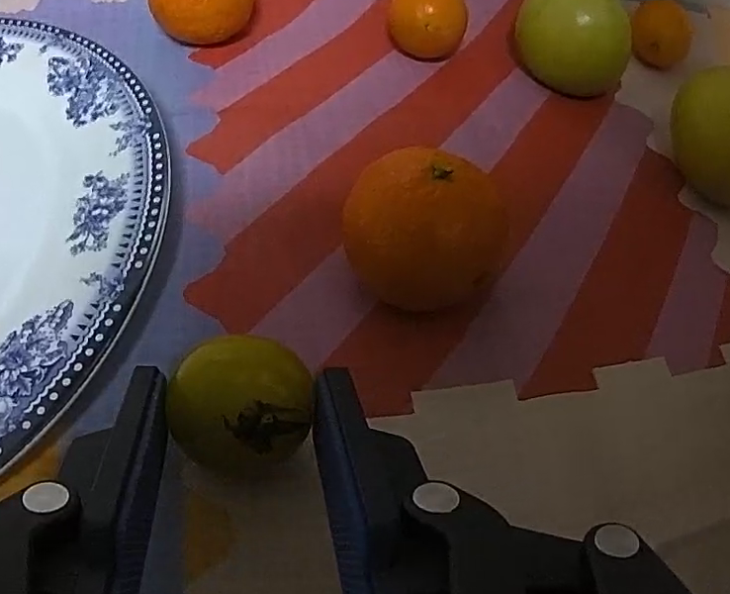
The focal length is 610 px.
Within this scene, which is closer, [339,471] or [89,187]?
[339,471]

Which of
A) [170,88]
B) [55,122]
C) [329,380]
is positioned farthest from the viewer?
[170,88]

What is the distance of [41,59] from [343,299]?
0.471 ft

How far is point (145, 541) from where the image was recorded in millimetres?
86

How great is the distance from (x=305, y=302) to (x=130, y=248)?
0.154ft

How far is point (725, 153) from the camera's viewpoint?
18.1 cm

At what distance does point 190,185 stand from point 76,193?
0.04m

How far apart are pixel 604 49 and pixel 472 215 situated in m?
0.12

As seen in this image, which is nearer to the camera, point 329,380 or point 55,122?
point 329,380

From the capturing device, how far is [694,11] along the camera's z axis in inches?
11.05

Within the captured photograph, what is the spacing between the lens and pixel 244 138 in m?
0.19

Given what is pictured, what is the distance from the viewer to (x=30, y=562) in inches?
2.46

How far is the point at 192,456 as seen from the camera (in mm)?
114

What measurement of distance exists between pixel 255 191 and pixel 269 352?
2.93 inches

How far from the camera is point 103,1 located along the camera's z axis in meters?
0.22

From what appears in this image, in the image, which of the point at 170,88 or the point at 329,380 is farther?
the point at 170,88

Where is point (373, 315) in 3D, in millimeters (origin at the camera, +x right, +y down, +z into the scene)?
(2, 5, 158)

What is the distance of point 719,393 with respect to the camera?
0.16m

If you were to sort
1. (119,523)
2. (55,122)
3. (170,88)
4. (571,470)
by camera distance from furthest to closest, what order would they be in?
1. (170,88)
2. (55,122)
3. (571,470)
4. (119,523)

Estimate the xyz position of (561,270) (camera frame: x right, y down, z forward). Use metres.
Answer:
(0.059, -0.007, 0.176)

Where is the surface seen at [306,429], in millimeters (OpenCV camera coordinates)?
(-11, 26, 117)

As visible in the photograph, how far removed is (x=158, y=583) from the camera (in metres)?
0.11
